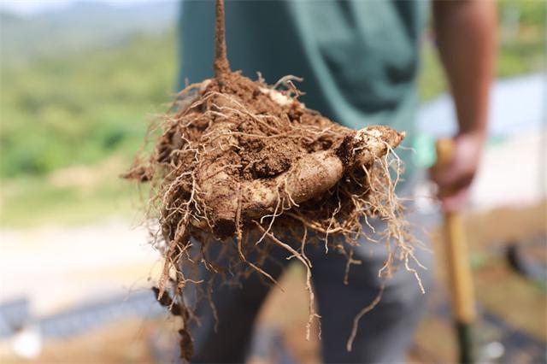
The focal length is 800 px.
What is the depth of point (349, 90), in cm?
82.2
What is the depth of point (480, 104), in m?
0.947
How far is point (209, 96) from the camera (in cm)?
70.6
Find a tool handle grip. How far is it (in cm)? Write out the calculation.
Location: (457, 249)
Edge pixels: (442, 139), (466, 322)
Span in the image = sqrt((466 - 442)^2 + (322 - 139)^2) = 185 px
Actual span: about 25.0 cm
Depth = focal length * actual span / span in the image = 800 * 25.0 / 185 = 108.1 cm
